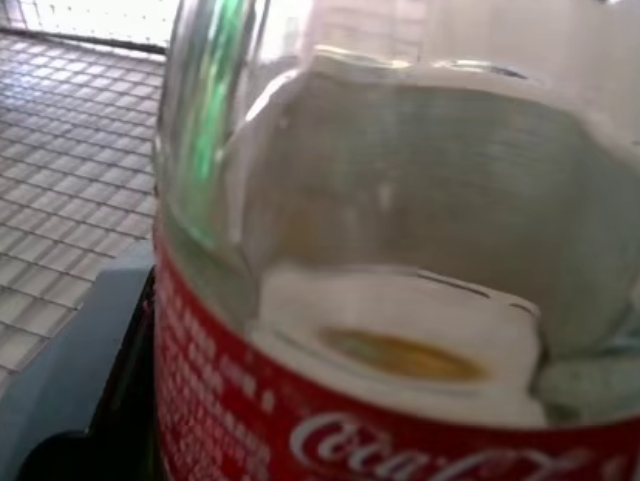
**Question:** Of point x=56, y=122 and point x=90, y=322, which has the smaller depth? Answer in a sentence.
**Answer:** Measured from the camera, the closer of point x=56, y=122 and point x=90, y=322 is point x=90, y=322.

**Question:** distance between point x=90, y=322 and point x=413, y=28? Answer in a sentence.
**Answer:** Taking depth into account, point x=90, y=322 and point x=413, y=28 are 47 mm apart.

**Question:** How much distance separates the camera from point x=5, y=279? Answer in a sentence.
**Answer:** From where the picture was taken, point x=5, y=279 is about 199 mm away.

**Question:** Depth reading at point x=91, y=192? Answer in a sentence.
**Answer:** As far as I can tell, point x=91, y=192 is 242 mm from the camera.

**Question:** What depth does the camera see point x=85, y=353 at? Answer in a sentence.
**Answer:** The z-distance from the camera to point x=85, y=353 is 65 mm.

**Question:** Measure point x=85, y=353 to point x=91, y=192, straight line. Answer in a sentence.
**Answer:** Point x=91, y=192 lies at a distance from point x=85, y=353 of about 191 mm.

